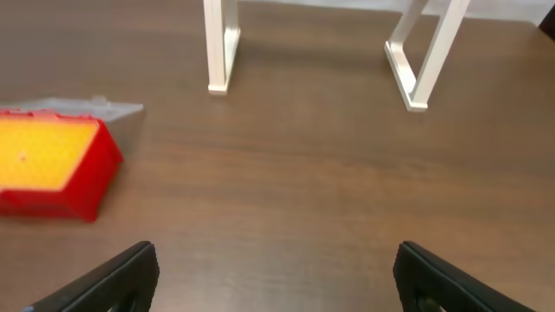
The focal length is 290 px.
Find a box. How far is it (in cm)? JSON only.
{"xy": [52, 169], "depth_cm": 24.5}
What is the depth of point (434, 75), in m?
0.371
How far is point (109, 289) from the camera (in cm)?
7.1
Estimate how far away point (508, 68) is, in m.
0.491
